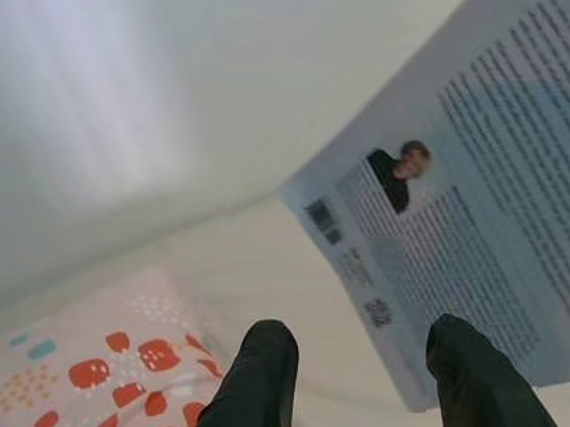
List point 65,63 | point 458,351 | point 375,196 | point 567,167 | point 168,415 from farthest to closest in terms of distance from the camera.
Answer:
1. point 65,63
2. point 168,415
3. point 375,196
4. point 567,167
5. point 458,351

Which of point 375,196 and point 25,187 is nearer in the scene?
point 375,196

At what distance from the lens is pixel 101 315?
0.568 m

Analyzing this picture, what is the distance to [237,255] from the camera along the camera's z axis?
2.722 feet

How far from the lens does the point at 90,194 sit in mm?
861

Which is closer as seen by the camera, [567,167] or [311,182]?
[567,167]

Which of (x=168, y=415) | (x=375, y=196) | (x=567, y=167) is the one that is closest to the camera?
(x=567, y=167)

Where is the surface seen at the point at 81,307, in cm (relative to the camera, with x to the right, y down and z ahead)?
(-21.0, 9.8, 59.5)

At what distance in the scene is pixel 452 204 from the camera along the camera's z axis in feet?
0.762

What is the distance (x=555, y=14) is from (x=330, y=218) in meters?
0.149

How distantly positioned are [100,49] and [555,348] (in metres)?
0.744

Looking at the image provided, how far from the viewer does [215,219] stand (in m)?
0.926

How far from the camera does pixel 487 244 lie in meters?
0.221

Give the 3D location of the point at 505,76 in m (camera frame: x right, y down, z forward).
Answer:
(0.077, -0.047, 0.197)

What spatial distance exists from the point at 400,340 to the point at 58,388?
32.5 cm

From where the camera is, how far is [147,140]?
2.828 ft

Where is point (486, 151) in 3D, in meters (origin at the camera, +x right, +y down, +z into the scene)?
(0.076, -0.023, 0.213)

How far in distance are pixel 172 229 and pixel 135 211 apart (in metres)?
0.066

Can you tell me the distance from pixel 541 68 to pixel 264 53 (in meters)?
0.725

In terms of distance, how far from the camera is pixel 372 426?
0.542 metres

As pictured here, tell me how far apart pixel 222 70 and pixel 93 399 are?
1.793 ft

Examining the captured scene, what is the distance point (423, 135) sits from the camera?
9.28 inches

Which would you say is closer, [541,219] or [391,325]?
[541,219]
